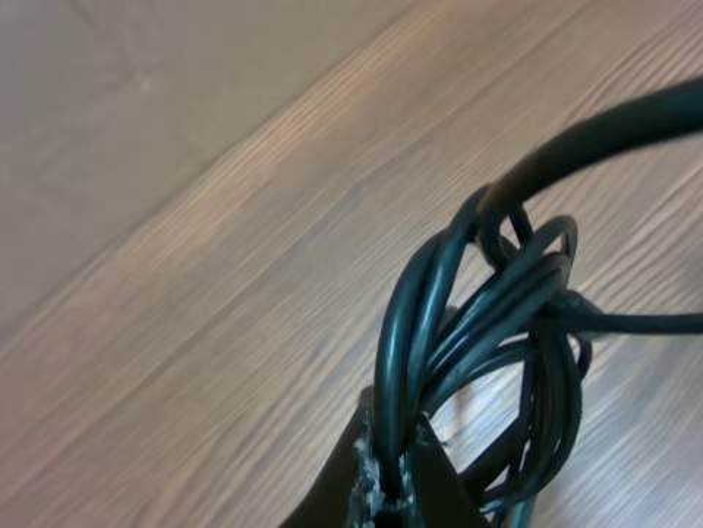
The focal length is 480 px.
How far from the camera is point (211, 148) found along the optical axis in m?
0.544

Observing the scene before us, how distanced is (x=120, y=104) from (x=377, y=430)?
473 millimetres

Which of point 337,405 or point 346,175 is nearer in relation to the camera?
point 337,405

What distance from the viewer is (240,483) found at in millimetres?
373

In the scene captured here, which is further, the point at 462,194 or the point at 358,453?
the point at 462,194

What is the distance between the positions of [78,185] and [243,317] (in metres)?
0.210

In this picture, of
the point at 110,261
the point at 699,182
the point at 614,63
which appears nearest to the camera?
the point at 699,182

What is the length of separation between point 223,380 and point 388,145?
0.903ft

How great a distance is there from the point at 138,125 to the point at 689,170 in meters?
0.507

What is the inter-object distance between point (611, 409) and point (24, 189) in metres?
0.525

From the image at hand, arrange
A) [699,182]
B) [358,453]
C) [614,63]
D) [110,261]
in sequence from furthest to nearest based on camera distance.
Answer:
[110,261], [614,63], [699,182], [358,453]

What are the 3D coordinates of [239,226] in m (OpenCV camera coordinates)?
(-0.112, -0.038, 0.497)

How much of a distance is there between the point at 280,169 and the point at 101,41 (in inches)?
7.38

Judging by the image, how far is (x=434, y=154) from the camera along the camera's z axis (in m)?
0.467

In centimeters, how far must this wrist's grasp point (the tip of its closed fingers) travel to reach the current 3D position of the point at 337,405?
29.4

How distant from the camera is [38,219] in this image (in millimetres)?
482

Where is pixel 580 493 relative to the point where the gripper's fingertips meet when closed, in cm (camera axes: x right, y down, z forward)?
(14.2, 11.7, 20.2)

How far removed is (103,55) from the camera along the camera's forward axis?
1.409 ft

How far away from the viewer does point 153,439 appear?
0.414m

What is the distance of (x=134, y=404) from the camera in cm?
43.6

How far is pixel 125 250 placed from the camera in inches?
20.90

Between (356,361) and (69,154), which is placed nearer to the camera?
(356,361)

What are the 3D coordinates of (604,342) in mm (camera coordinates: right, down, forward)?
(189, 59, 337)

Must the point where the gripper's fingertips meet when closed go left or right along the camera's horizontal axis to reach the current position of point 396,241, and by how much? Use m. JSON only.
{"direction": "right", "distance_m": 0.033}

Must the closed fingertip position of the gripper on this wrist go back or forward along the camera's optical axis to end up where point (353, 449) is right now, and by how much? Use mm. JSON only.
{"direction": "back", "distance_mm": 22}

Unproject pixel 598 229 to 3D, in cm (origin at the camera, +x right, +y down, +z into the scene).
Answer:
(20.6, -2.9, 37.8)

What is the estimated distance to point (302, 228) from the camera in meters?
0.472
